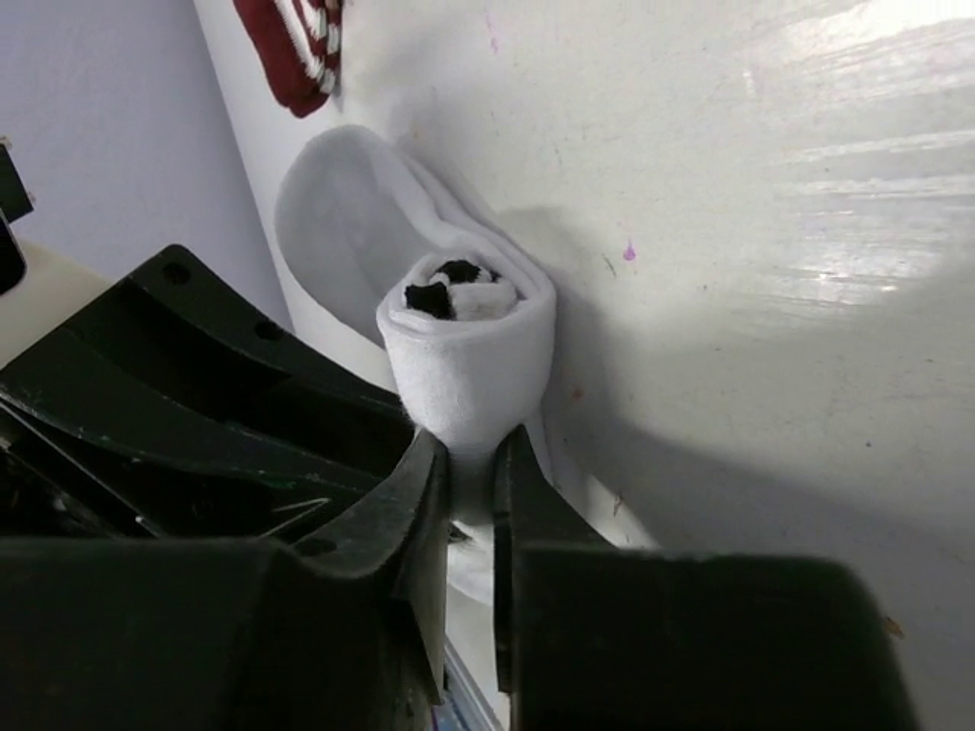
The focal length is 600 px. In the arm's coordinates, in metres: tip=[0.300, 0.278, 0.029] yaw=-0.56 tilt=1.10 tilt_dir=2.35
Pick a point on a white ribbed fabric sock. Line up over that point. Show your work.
White ribbed fabric sock: pixel (367, 221)
Going straight down, the gripper lands at: (544, 412)
Offset right in the picture ≈ -0.063 m
Offset up in the picture ≈ 0.033 m
Picture right, in the arm's axes = (cos(yaw), sin(yaw)) = (cos(-0.56), sin(-0.56)) = (0.847, -0.531)
Picture up, in the arm's axes = (-sin(yaw), cos(yaw)) = (0.531, 0.847)
Move = offset right * picture right + offset up * picture up = -0.063 * (0.847, -0.531) + 0.033 * (0.531, 0.847) = (-0.036, 0.061) m
Goal = tip + move = (0.300, 0.278) + (-0.036, 0.061) = (0.264, 0.339) m
Distance to move = sqrt((-0.036)^2 + 0.061^2) = 0.071 m
Lined up already (within 0.02 m)? 0.071 >= 0.02, so no
